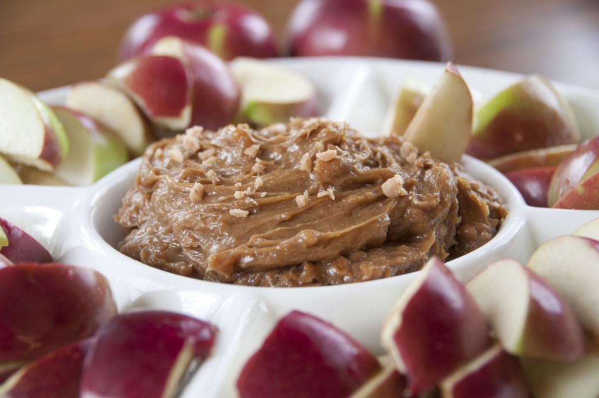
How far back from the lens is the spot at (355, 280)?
350 millimeters.
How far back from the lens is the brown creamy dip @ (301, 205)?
363 millimeters.
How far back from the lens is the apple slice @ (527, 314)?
300 millimeters.
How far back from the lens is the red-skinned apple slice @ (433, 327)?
300 millimeters.
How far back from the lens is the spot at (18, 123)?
443 millimeters.
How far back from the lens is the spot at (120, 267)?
367 millimeters.
